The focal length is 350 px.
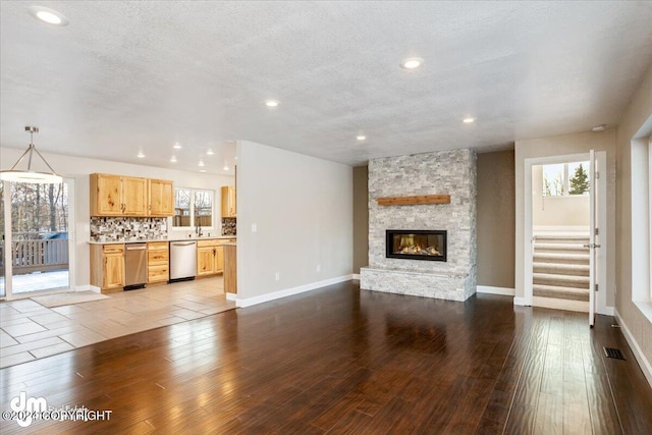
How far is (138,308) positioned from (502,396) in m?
4.97

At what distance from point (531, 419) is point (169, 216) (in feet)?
25.0

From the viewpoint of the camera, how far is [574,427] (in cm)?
221

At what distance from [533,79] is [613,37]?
0.71 m

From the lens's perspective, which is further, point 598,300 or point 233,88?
point 598,300

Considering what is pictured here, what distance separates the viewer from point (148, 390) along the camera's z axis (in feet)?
8.87

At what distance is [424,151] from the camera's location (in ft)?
20.4

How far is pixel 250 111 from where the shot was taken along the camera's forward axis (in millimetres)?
3920

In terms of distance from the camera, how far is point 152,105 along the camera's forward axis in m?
3.68

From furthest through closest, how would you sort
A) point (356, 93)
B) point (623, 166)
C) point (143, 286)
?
point (143, 286) > point (623, 166) > point (356, 93)

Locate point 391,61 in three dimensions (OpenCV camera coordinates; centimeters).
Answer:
(50, -119, 271)

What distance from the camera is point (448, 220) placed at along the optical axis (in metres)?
6.16

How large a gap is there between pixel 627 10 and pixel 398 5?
4.34ft

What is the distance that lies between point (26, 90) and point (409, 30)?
341 centimetres

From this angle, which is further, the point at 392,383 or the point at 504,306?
the point at 504,306

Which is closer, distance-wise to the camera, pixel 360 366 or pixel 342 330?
pixel 360 366

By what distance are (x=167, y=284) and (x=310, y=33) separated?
6569mm

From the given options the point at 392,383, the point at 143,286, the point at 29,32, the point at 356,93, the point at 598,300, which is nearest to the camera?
the point at 29,32

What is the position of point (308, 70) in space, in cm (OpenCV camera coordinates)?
(-14, -118, 286)

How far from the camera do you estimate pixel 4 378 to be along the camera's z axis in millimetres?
2936

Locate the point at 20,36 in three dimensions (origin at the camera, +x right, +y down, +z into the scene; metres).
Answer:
(-1.97, -1.17, 2.29)

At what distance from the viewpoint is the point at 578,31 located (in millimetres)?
2266

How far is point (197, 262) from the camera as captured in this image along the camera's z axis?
7906 millimetres
